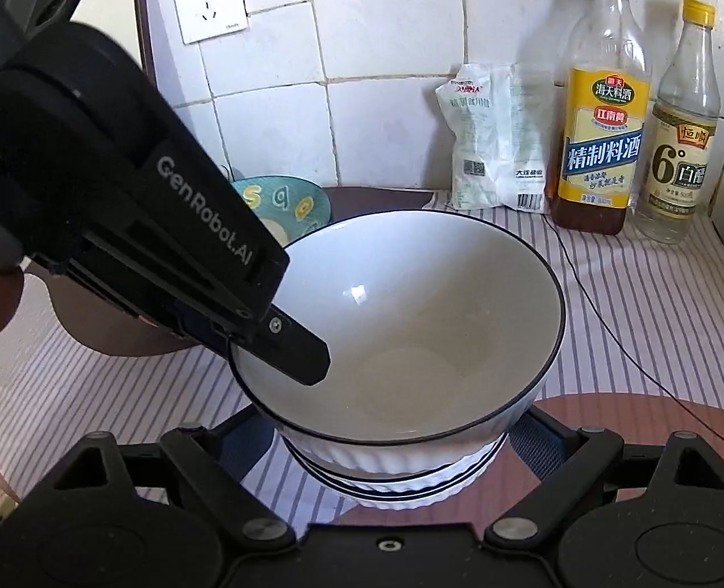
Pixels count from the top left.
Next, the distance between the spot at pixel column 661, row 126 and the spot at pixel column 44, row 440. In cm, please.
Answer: They're about 59 centimetres apart.
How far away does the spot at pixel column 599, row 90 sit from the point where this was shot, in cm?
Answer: Estimated at 28 centimetres.
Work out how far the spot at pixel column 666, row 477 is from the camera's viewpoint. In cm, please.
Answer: 6 centimetres.
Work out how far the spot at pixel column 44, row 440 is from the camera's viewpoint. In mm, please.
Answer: It's 245 millimetres away.
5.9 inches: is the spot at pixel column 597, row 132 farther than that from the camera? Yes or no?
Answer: Yes
